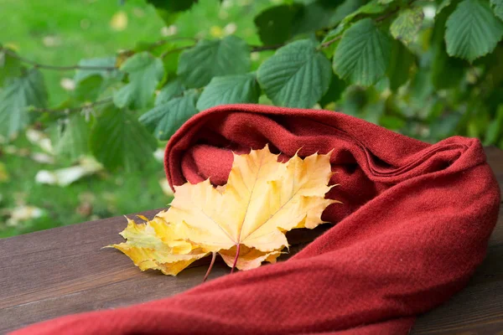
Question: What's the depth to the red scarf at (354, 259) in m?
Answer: 0.720

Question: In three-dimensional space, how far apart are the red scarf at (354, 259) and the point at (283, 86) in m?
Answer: 0.297

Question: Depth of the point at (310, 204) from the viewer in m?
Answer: 0.795

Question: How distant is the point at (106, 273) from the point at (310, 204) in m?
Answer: 0.202

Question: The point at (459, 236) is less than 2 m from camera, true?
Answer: yes

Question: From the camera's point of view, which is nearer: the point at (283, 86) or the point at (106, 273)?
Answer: point at (106, 273)

